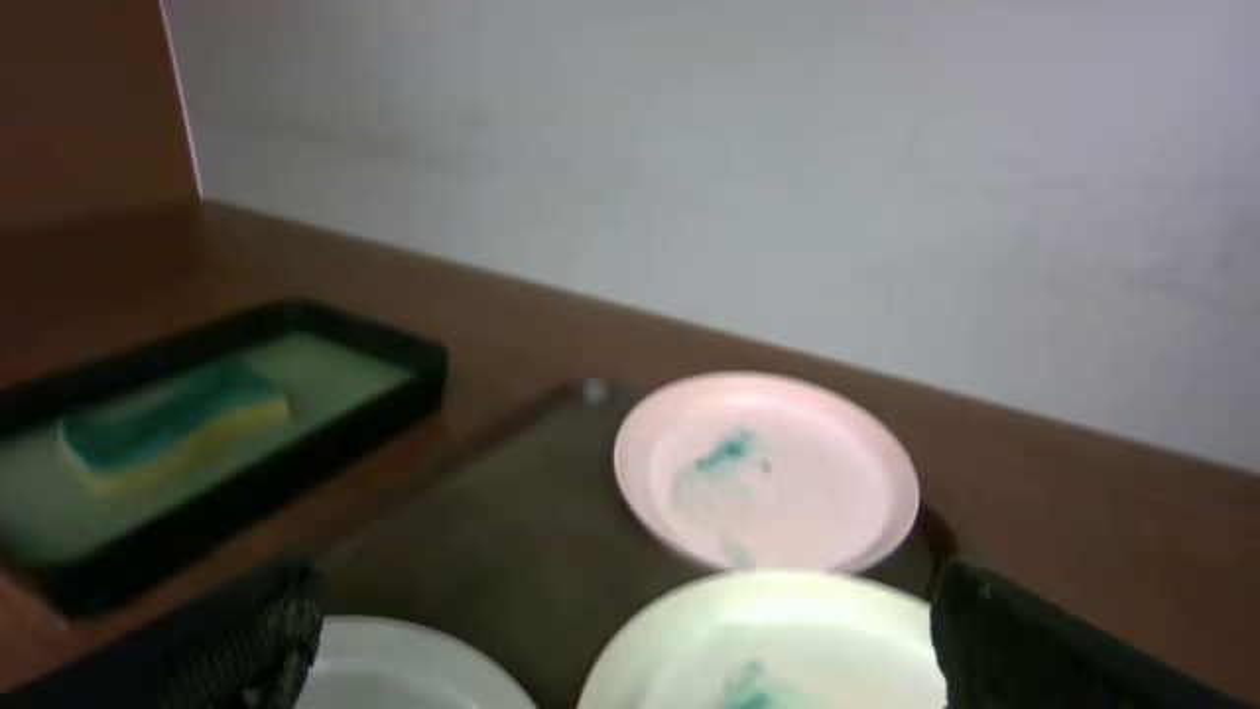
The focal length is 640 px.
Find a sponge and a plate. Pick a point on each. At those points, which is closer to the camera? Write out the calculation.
Sponge: pixel (128, 450), depth ≈ 37.0 cm
Plate: pixel (768, 481), depth ≈ 41.7 cm
Comparison: 37.0 < 41.7
Answer: sponge
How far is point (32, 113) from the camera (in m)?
0.78
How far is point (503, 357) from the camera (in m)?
0.57
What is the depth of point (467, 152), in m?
0.74
